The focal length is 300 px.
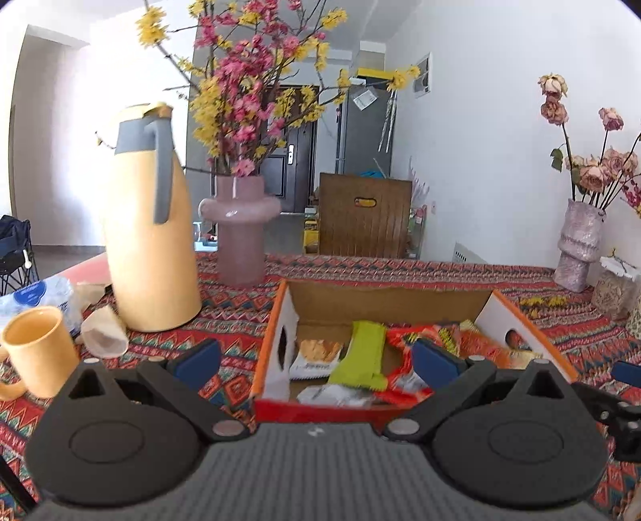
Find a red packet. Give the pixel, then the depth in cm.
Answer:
[404, 334], 37.4 cm

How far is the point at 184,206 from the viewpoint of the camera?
1.208ft

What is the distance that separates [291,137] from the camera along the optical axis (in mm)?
4438

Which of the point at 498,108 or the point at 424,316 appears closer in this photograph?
the point at 424,316

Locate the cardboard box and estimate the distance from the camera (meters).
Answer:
[385,299], 0.413 meters

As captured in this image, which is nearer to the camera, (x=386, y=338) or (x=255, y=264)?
(x=386, y=338)

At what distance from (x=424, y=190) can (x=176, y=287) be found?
6.834 feet

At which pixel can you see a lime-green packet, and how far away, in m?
(363, 355), 0.307 m

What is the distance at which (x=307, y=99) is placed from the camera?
49.5 cm

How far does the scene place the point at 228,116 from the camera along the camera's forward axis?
0.380m

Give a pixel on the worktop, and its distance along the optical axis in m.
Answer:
[421, 269], 0.678 m

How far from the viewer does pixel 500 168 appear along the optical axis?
1144 millimetres

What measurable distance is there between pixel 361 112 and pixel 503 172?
2.039 m

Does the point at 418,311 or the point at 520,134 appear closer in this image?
the point at 418,311

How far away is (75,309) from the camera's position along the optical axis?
319 millimetres

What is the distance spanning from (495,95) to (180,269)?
1.514 meters

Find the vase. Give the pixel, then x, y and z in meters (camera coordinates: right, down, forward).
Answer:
[239,225], at (-0.129, -0.071, 0.485)

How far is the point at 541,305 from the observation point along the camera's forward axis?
19.66 inches

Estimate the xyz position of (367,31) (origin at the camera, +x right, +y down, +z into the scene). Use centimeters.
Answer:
(59.3, -276.1, 267.5)

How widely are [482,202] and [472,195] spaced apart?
116mm

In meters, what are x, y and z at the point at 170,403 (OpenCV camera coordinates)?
(-0.038, 0.035, 0.065)

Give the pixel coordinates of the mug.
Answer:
(38, 349)

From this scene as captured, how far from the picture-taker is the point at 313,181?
4.625 m
